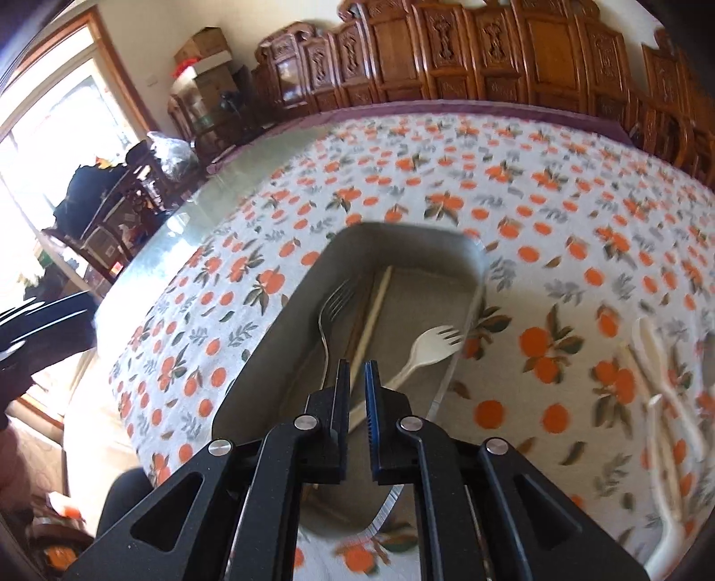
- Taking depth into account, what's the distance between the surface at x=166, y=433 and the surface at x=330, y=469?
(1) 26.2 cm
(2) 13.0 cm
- 1
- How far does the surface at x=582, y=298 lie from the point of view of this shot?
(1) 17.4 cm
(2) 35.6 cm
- 1
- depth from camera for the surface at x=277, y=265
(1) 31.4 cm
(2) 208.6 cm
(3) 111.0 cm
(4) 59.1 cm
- 1
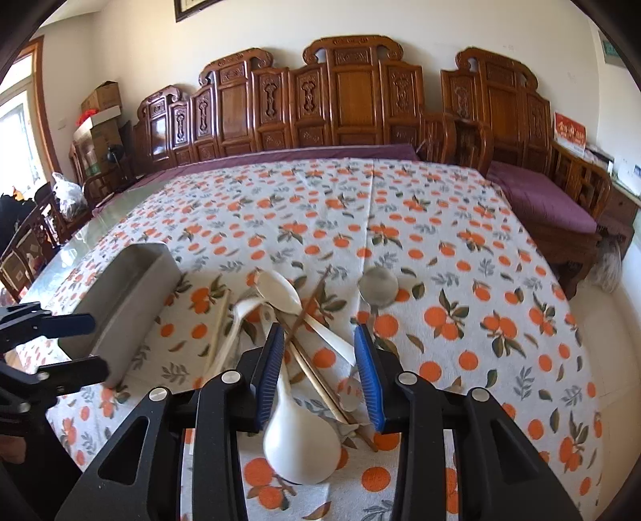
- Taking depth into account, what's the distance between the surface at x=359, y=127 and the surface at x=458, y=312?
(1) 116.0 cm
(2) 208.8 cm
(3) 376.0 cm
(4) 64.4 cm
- 1
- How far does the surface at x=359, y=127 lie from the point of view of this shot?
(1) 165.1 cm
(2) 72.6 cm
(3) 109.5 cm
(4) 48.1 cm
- 3
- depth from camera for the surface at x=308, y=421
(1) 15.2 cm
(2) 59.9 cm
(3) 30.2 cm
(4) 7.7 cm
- 1
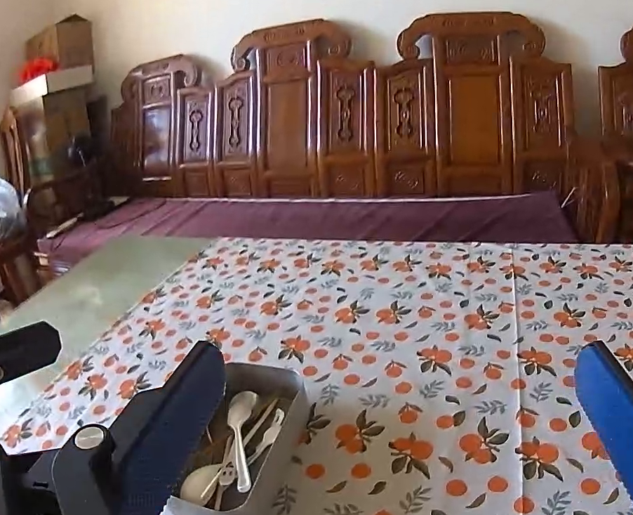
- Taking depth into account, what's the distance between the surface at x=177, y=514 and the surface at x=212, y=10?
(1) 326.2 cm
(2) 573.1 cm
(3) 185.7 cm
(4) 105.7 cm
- 3
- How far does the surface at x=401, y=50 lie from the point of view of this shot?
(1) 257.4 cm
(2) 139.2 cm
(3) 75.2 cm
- 2
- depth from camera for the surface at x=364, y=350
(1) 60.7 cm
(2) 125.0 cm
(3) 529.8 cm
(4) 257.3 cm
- 1
